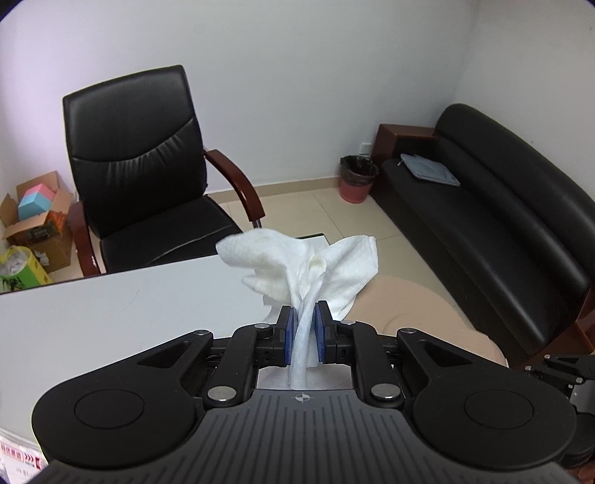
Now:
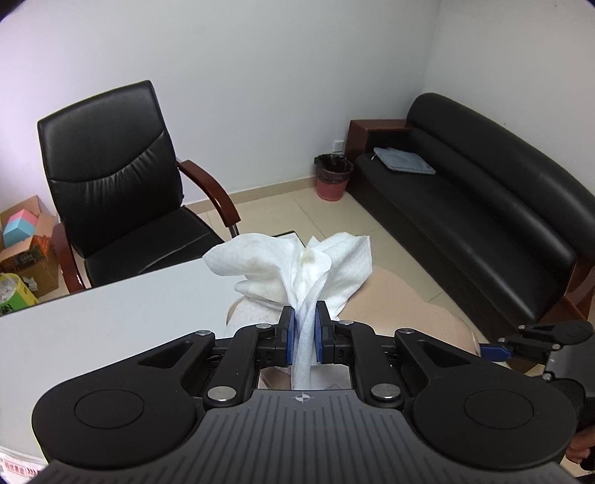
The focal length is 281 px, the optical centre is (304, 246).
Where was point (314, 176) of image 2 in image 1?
[338, 176]
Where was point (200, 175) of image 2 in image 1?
[226, 165]
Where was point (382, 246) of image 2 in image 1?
[399, 252]
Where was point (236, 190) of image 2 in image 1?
[259, 183]
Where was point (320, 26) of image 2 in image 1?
[357, 27]
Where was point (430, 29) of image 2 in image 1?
[464, 40]
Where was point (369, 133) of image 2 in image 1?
[397, 138]
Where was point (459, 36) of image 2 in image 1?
[493, 49]
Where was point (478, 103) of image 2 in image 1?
[507, 119]
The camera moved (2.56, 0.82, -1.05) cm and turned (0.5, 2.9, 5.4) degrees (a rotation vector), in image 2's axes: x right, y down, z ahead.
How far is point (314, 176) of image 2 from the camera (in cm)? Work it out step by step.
Match in image 1: (338, 176)
Lens distortion: small
Corrected for the turn = (338, 176) rotated by (-0.5, -2.9, -5.4) degrees = (317, 177)
Shift in x = 317 - 314 = 3 px, too small to triangulate
Depth by eye: about 201.1 cm
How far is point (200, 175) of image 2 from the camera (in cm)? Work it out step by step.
Match in image 1: (226, 165)
Lens distortion: too large to triangulate
Depth by eye: about 86.0 cm
